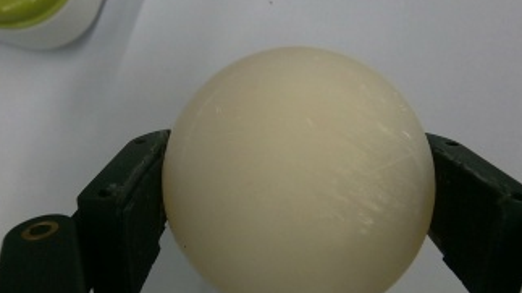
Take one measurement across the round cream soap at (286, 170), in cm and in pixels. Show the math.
Physical size: about 6.0 cm
Endpoints: (203, 87), (395, 279)
Apparent size = sqrt((395 - 203)^2 + (279 - 87)^2) = 272 px
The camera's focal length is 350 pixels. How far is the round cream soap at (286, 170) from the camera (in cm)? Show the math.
Depth = focal length * physical size / apparent size = 350 * 6.0 / 272 = 7.7 cm
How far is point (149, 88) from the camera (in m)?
0.148
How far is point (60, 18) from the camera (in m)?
0.125
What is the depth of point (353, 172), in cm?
7.3
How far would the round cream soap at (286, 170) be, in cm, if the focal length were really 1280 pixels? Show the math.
Depth = focal length * physical size / apparent size = 1280 * 6.0 / 272 = 28.2 cm
